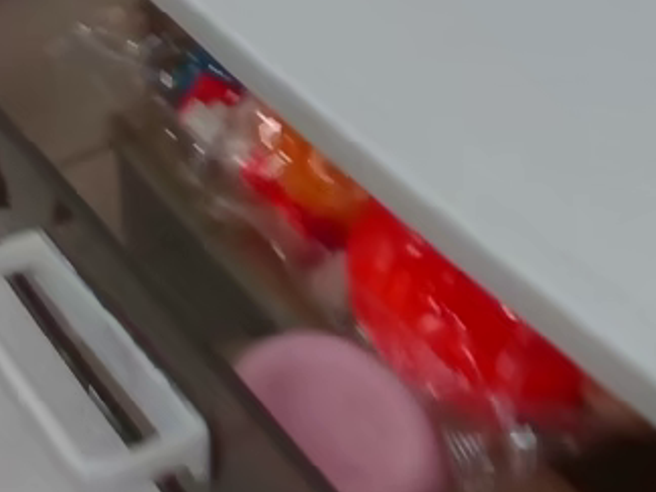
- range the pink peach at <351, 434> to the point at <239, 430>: 1.5 in
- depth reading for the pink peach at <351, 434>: 13.8 in
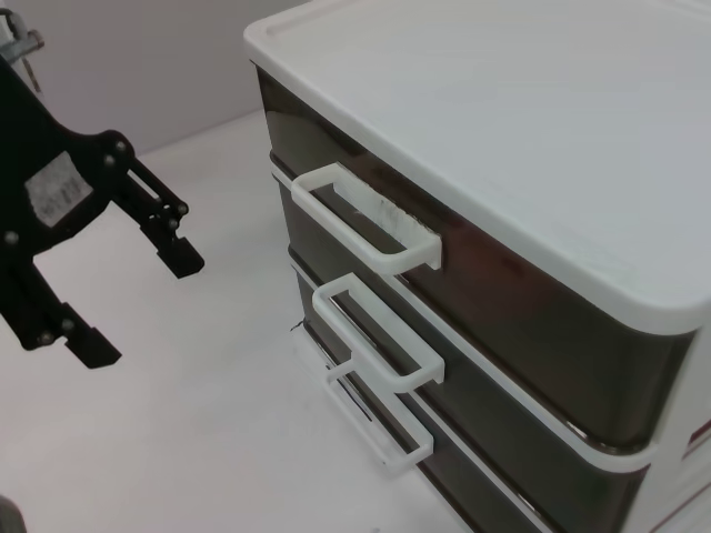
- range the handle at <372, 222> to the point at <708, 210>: 6.8 in
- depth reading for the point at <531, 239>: 11.1 in
